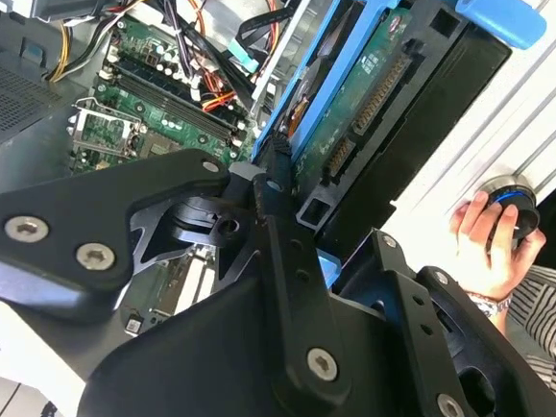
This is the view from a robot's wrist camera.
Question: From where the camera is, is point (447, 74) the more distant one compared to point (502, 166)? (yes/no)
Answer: No.

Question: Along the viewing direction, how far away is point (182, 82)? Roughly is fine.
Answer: 0.39 metres.

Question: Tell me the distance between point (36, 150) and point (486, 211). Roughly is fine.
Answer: 0.49 metres.

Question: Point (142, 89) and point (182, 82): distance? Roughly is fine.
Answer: 0.04 metres.

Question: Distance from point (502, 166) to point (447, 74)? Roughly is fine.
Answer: 0.43 metres.

